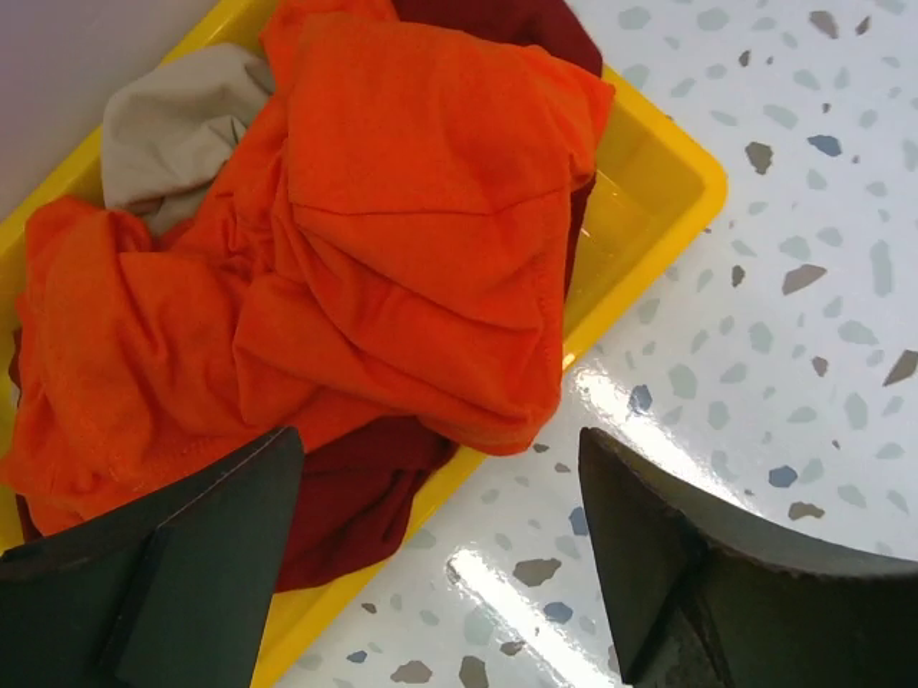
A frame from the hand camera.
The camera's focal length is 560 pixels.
**Question:** Tell me if the orange cloth located at [365, 271] is further right than the fingers. Yes or no?
**Answer:** No.

**Question:** After a 0.1 m push forward along its pointing axis, is the end effector still shy of the orange cloth located at [365, 271]? Yes or no?
**Answer:** No.

